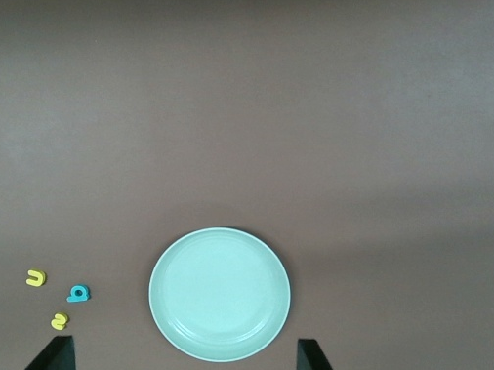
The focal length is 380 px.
What about the blue plate near (x=219, y=288), within 80 cm of the jaw tips?
[1] No [2] Yes
2

